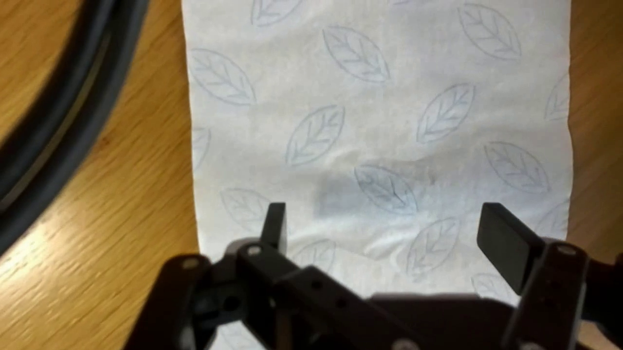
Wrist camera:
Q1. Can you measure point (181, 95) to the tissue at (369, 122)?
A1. Roughly 96 mm in a straight line.

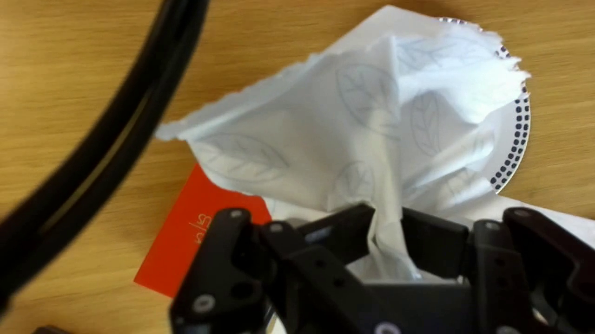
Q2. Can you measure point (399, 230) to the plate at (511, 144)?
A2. Roughly 436 mm in a straight line.

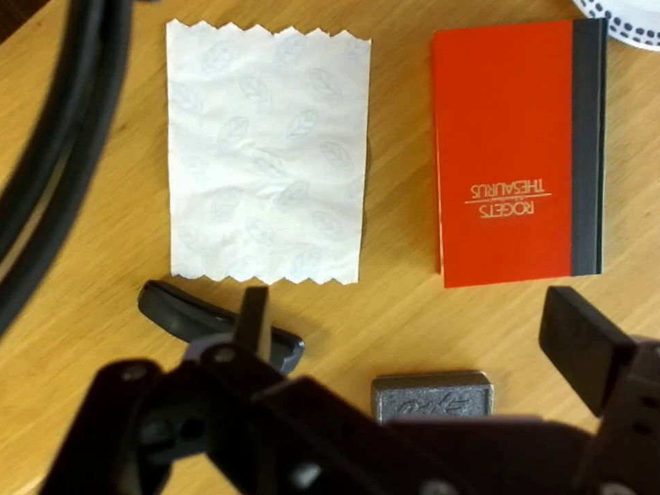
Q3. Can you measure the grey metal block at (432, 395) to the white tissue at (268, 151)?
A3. Roughly 306 mm in a straight line.

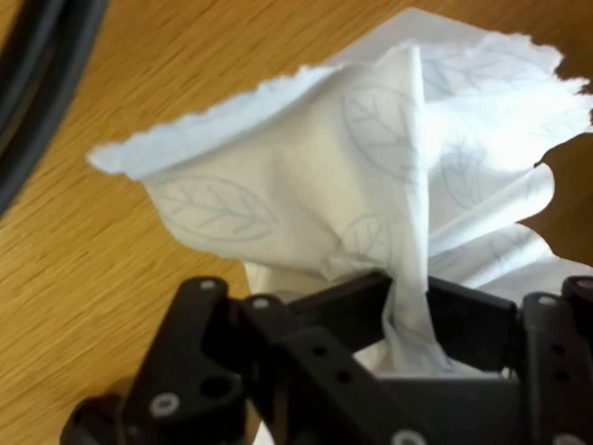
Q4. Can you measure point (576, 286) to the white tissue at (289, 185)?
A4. Roughly 87 mm in a straight line.

